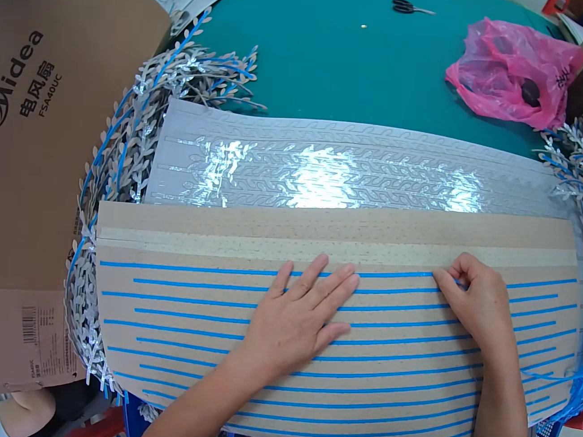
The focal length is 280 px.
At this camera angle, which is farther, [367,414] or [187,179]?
[187,179]

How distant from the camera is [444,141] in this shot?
1.281ft

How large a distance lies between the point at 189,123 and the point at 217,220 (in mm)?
172

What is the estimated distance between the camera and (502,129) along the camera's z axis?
0.38 meters

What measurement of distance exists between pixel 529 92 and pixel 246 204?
0.59 m

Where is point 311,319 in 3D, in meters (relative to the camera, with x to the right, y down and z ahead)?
(0.023, 0.123, 0.320)

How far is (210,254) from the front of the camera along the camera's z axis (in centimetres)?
39.4

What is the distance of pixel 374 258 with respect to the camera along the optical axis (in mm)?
359

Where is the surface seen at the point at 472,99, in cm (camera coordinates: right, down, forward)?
(31.3, -22.1, 38.1)

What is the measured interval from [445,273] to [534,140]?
14.17 inches

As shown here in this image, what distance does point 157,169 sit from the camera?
40.4cm

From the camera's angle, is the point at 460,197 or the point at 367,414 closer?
the point at 367,414

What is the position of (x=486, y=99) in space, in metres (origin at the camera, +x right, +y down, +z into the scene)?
(0.344, -0.226, 0.374)

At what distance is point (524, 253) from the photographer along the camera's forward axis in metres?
0.32

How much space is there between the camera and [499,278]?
0.27 meters

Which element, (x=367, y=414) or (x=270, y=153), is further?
(x=270, y=153)

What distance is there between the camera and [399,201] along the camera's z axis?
37.3 cm

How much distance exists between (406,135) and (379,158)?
0.07 metres

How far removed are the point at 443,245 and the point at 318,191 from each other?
0.20 m

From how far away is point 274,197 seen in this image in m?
0.40

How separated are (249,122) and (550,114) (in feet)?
1.82
